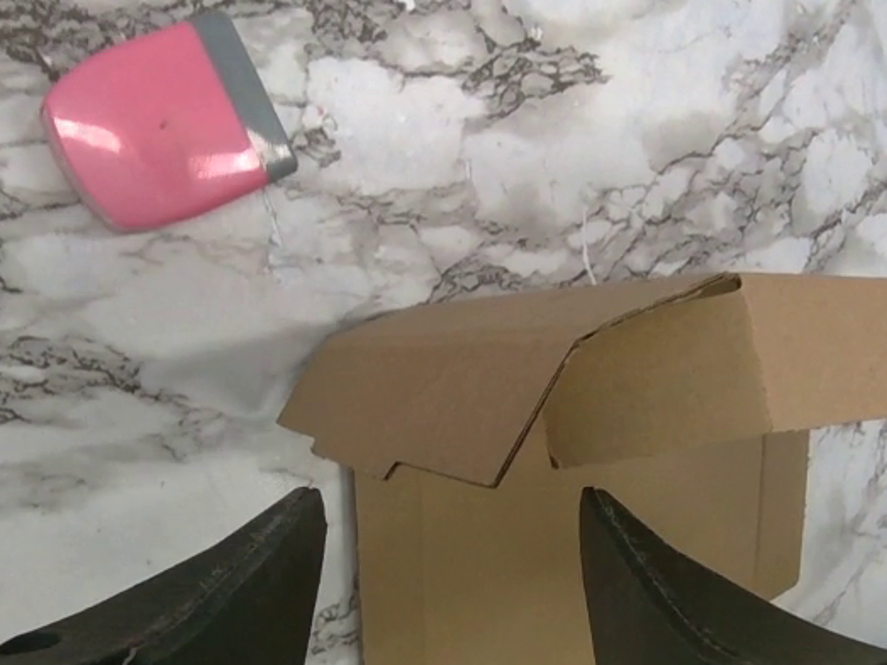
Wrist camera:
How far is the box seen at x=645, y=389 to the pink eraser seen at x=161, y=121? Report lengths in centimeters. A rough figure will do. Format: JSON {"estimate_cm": 13}
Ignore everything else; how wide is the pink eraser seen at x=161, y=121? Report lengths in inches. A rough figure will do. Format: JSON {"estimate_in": 2}
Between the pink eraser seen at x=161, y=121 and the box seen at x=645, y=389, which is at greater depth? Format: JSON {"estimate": "pink eraser"}
